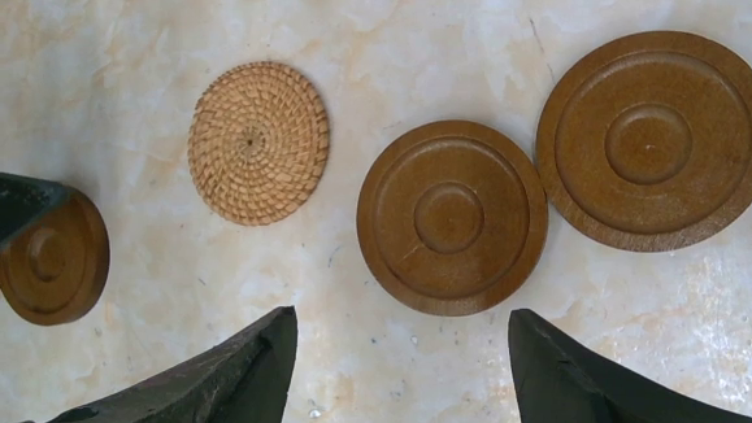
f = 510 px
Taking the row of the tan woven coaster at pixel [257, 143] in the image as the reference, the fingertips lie below it.
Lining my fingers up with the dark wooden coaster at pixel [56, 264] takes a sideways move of 0.267 m left.
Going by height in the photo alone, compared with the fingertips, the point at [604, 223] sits higher.
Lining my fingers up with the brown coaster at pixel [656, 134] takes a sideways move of 0.125 m right.
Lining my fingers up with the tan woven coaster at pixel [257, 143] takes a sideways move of 0.098 m left.
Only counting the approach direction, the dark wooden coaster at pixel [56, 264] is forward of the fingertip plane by 0.156 m.
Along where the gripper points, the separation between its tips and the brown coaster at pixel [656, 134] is 0.126 m.
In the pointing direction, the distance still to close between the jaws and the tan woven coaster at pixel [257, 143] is 0.183 m.
